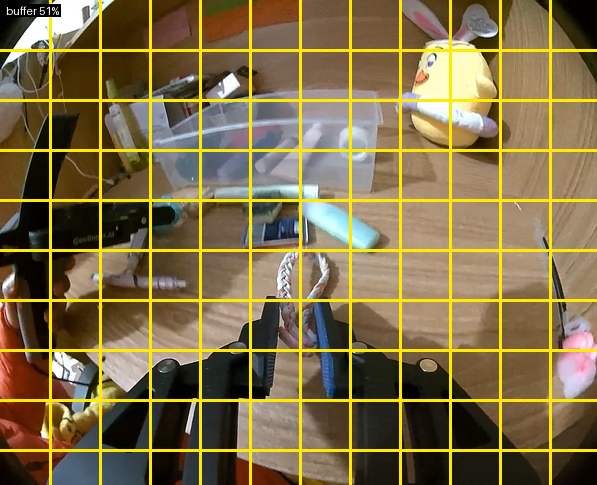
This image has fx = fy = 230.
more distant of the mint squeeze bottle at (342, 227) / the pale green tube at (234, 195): the pale green tube
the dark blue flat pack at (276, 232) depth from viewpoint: 18.1cm
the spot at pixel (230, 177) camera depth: 24.7cm
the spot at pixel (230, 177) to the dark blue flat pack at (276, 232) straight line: 11.2cm
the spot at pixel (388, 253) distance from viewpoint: 16.0cm
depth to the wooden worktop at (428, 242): 16.0cm
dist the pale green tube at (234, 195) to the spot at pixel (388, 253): 15.4cm
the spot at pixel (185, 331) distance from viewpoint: 13.8cm
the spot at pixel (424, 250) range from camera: 15.6cm
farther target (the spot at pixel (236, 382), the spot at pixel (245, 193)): the spot at pixel (245, 193)
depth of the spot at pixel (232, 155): 22.0cm
